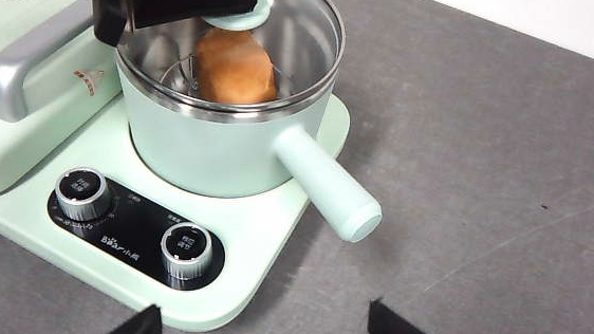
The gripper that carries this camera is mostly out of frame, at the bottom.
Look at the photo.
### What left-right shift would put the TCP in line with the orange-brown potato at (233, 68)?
Approximately 2.2 cm to the left.

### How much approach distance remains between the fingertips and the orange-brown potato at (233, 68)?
Looks like 23.1 cm.

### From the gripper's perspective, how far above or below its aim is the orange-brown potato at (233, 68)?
Shift 4.1 cm up to line up.

